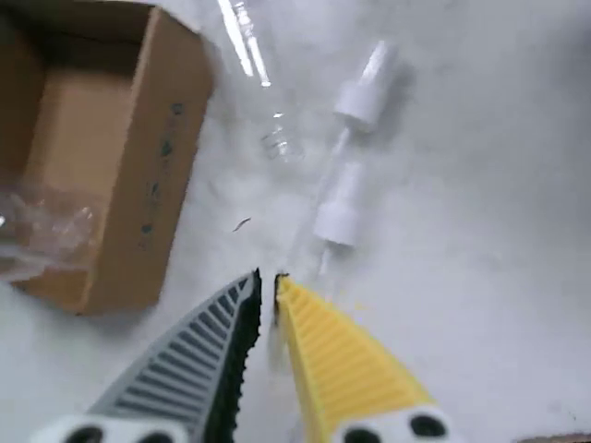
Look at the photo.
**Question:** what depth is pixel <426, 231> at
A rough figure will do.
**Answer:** Pixel <426, 231> sits about 20 cm away.

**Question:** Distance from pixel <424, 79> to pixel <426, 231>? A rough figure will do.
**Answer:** Just about 7 cm.

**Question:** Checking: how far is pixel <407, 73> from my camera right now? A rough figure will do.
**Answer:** Pixel <407, 73> sits about 21 cm away.

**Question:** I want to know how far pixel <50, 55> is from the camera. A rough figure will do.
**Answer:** The camera is 31 cm from pixel <50, 55>.

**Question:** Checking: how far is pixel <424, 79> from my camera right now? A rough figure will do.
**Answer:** I'd estimate 20 cm.

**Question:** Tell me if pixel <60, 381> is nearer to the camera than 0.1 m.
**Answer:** No.

